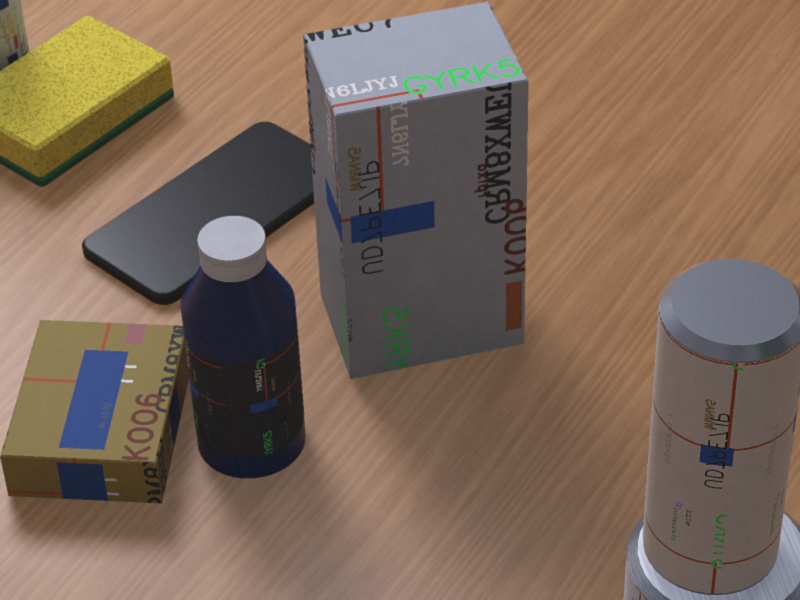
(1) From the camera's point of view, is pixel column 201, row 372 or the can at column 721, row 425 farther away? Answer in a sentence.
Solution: Of the can at column 721, row 425 and pixel column 201, row 372, the one sitting further away is pixel column 201, row 372.
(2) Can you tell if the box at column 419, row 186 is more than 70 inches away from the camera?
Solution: No
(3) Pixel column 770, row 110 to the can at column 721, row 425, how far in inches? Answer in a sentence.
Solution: The Euclidean distance from pixel column 770, row 110 to the can at column 721, row 425 measures 19.5 inches.
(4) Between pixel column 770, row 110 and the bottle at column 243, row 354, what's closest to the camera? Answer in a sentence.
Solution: Depth-wise, of pixel column 770, row 110 and the bottle at column 243, row 354, the nearer is the bottle at column 243, row 354.
